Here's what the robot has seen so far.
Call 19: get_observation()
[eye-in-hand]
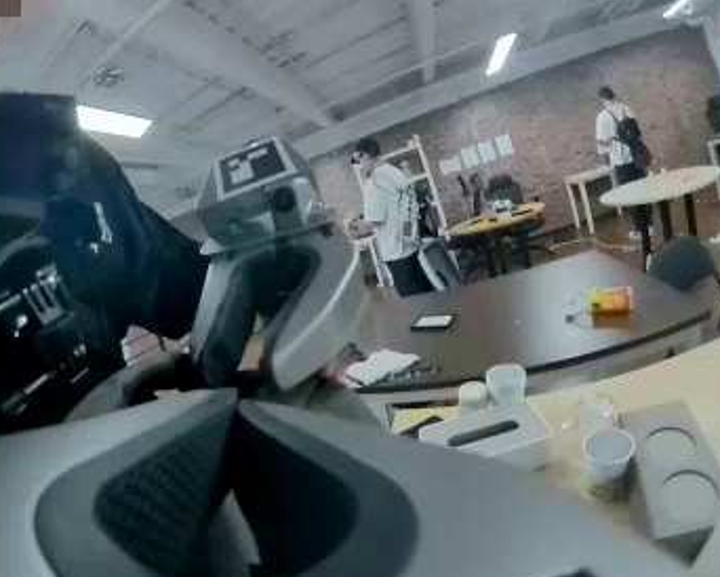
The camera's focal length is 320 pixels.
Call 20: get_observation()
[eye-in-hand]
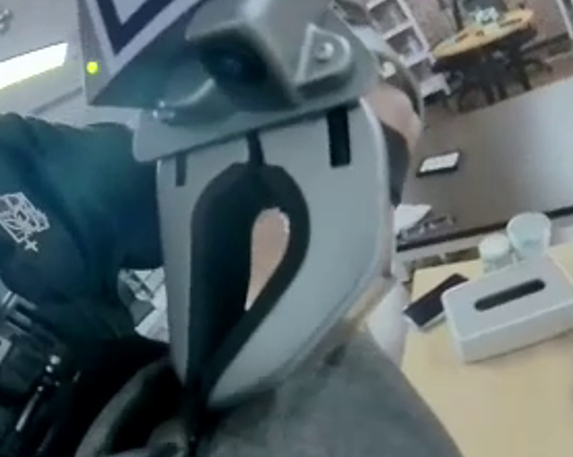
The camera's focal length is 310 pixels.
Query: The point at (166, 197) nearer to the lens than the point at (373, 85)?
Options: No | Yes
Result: No
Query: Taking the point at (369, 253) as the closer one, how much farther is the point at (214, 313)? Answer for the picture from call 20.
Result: 0.02 m
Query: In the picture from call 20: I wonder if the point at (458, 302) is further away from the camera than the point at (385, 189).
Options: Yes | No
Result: Yes
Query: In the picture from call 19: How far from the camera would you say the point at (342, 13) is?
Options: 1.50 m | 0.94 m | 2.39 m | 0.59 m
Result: 2.39 m
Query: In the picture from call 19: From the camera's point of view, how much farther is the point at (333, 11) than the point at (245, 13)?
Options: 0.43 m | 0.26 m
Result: 0.43 m
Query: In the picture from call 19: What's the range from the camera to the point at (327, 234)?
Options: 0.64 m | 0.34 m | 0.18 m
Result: 0.18 m
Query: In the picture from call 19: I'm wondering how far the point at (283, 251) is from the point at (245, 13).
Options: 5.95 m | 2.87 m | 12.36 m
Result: 2.87 m
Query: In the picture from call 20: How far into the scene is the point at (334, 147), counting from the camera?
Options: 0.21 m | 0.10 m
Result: 0.10 m
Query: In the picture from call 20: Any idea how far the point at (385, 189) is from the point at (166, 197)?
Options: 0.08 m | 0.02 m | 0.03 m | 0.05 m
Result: 0.08 m
